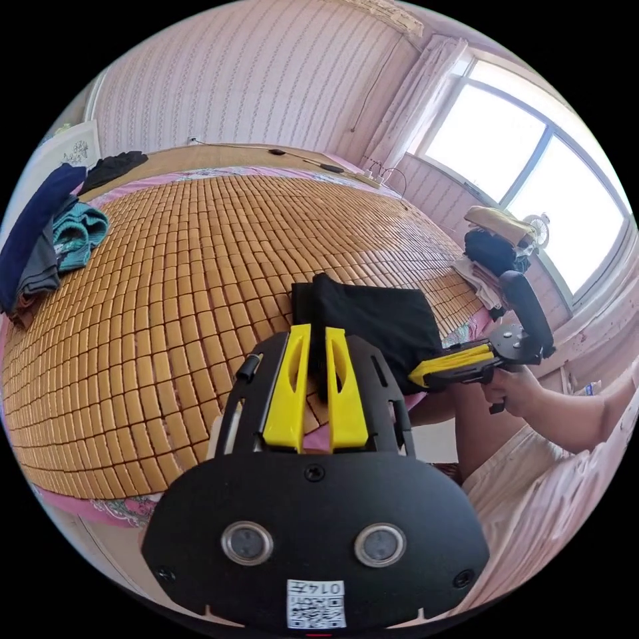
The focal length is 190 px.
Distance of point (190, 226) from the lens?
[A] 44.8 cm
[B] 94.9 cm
[A] 44.8 cm

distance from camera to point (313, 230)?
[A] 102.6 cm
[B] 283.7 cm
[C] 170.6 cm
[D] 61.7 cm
[D] 61.7 cm

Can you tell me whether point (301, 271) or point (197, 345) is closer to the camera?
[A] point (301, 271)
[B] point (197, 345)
[B] point (197, 345)

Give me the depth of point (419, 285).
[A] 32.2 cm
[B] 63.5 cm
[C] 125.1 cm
[B] 63.5 cm

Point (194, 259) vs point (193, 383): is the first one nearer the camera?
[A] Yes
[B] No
[B] No

